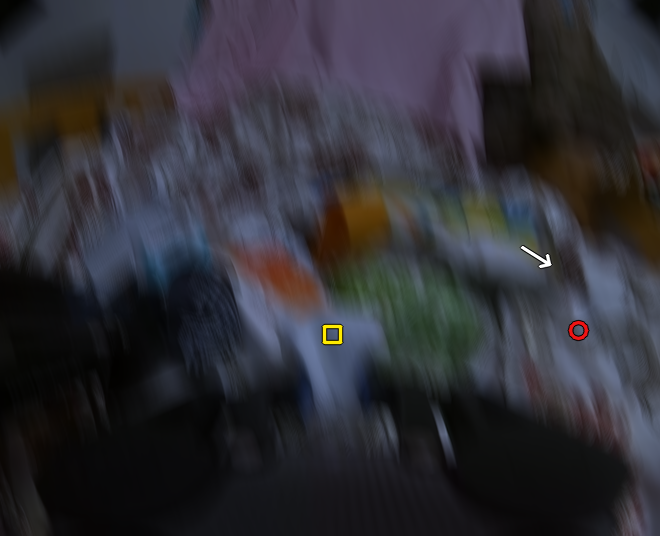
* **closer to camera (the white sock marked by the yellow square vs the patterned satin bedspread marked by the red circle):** white sock
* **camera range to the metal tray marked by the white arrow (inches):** 13.5
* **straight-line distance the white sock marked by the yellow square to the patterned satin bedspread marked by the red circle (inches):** 13.2
